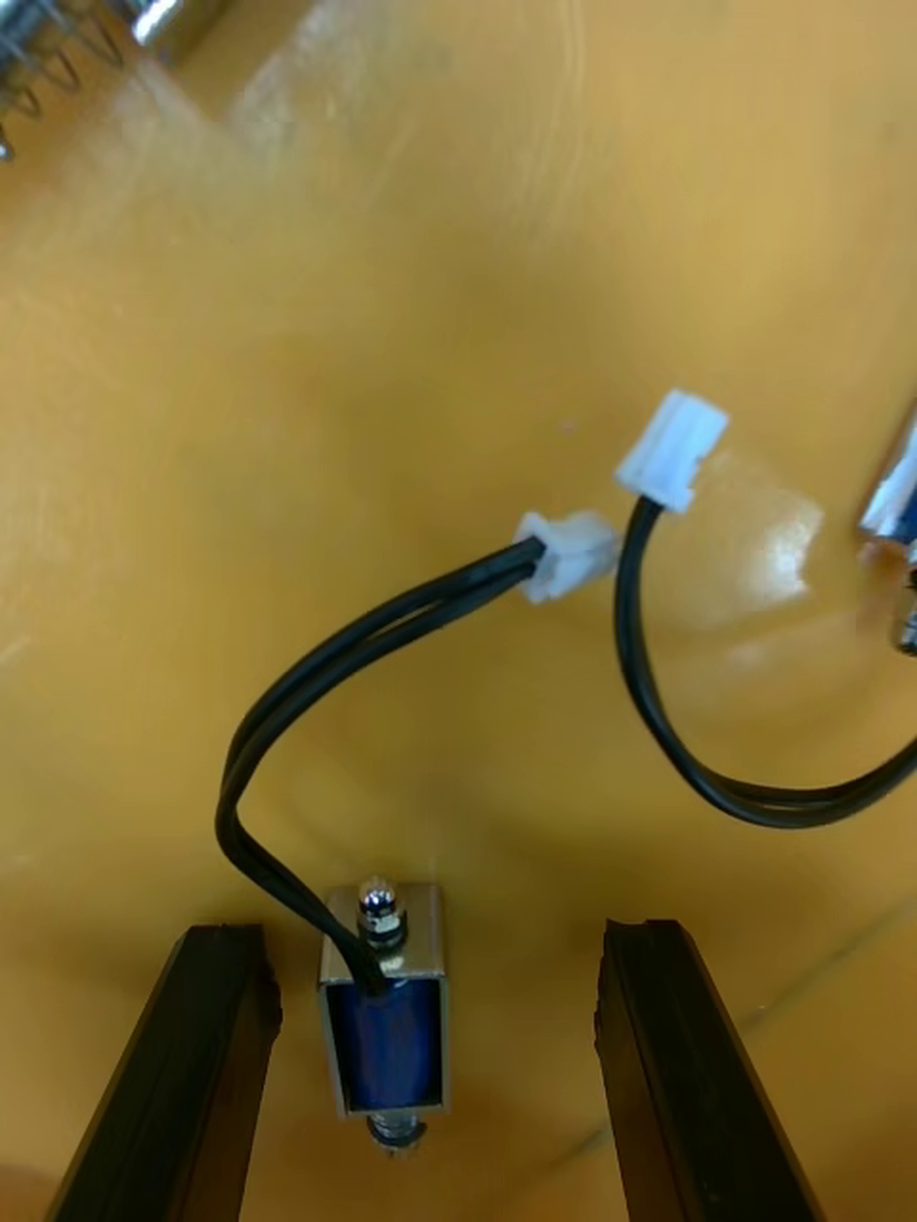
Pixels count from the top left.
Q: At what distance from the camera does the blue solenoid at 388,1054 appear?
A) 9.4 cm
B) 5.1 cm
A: A) 9.4 cm
